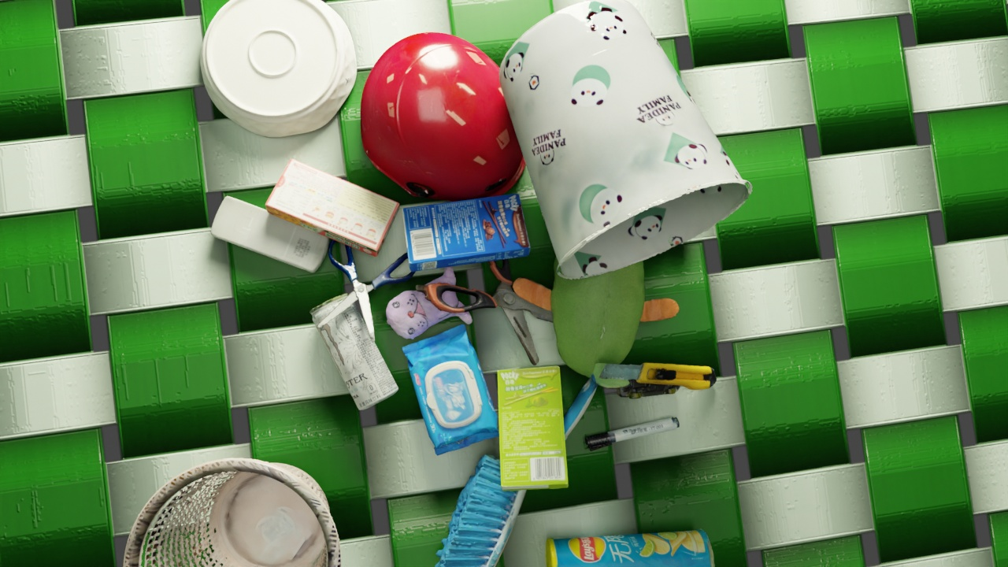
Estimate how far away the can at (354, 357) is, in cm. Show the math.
Edges: (330, 299), (378, 403)
Actual span ≈ 14.9 cm
Span in the image = sqrt((378 - 330)^2 + (403 - 299)^2) = 115 px
Focal length ≈ 720 px
Depth = focal length * actual span / span in the image = 720 * 14.9 / 115 = 93.3 cm
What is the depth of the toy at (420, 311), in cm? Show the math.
Edges: (387, 323), (457, 296)
Actual span ≈ 9.8 cm
Span in the image = sqrt((457 - 387)^2 + (323 - 296)^2) = 75 px
Depth = focal length * actual span / span in the image = 720 * 9.8 / 75 = 94.1 cm
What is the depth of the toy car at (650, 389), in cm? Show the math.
Edges: (618, 389), (678, 389)
Actual span ≈ 8.1 cm
Span in the image = 678 - 618 = 60 px
Depth = focal length * actual span / span in the image = 720 * 8.1 / 60 = 97.2 cm
